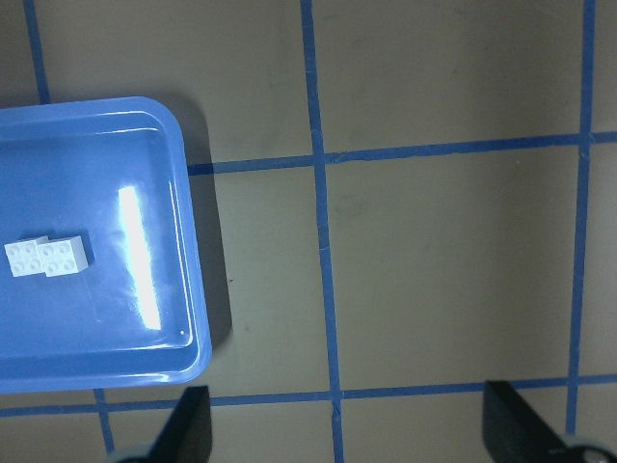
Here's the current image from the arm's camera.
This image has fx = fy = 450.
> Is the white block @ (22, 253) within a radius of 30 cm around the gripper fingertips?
no
